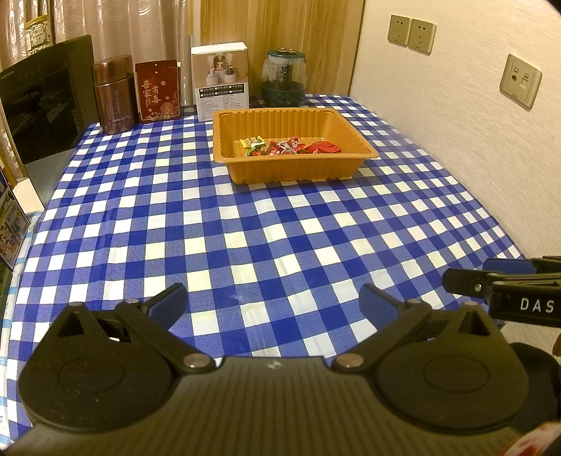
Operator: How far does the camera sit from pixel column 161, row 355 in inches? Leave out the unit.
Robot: 2.4
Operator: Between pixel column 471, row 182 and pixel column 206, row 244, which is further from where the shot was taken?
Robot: pixel column 471, row 182
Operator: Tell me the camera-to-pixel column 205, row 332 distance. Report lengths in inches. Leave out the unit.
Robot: 9.8
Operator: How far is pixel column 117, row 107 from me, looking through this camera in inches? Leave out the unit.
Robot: 20.1
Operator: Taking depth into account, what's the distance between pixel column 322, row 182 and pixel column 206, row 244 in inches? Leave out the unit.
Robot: 8.9
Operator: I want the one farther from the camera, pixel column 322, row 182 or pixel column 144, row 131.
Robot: pixel column 144, row 131
